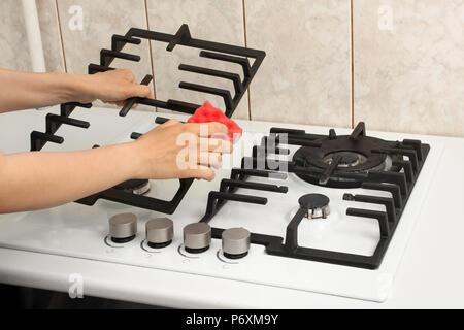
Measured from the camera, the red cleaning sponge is 1.67 m away.
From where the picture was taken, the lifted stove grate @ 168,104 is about 1.77 m away.
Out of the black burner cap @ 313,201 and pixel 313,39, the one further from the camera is pixel 313,39.
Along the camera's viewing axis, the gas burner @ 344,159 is 1.81 m out.
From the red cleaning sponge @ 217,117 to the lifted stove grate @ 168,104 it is 0.13 m.
